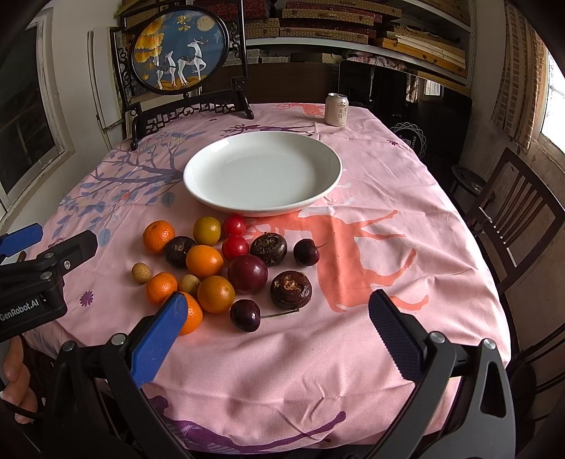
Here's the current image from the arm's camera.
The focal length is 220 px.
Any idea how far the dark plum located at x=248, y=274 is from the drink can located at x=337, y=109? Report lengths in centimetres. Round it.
51
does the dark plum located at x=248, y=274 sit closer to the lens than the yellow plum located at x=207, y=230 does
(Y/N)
Y.
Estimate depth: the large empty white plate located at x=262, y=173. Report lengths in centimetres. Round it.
36
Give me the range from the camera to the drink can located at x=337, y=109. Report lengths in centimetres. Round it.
51
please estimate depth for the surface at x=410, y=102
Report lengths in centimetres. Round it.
187
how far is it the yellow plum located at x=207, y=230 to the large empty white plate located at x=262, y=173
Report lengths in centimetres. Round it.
16
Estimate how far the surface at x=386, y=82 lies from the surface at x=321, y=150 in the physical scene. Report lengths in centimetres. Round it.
280
